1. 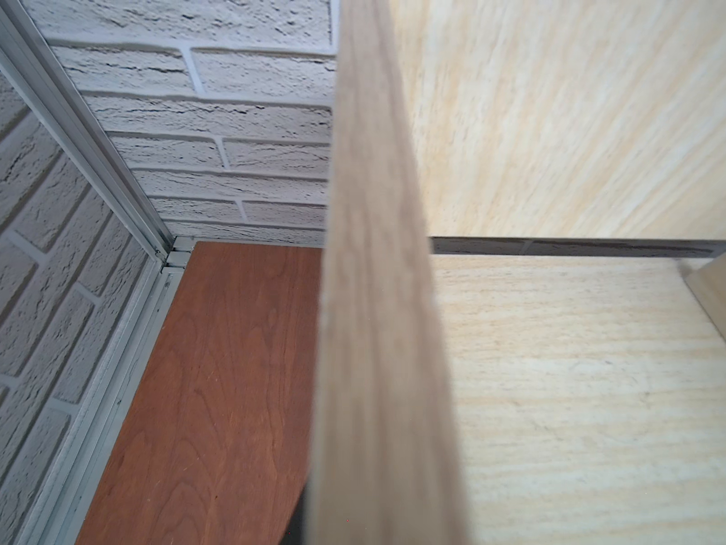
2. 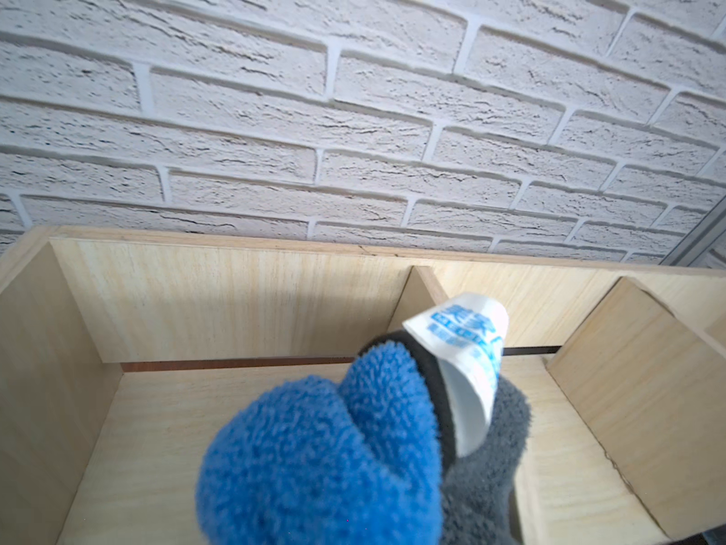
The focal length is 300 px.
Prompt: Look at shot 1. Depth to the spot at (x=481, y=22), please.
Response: 82 millimetres.

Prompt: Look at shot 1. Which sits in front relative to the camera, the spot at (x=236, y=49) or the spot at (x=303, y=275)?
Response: The spot at (x=236, y=49).

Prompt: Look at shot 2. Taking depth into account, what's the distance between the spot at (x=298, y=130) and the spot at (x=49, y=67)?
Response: 222 millimetres.

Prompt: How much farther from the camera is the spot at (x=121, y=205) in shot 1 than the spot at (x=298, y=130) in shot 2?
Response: 82 millimetres.

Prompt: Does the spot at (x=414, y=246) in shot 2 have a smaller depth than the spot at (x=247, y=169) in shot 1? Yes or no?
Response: No.

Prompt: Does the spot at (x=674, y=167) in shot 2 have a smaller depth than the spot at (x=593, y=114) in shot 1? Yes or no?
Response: No.

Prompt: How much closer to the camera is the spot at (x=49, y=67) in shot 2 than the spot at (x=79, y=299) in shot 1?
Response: 112 millimetres.

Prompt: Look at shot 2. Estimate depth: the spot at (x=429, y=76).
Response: 340 millimetres.

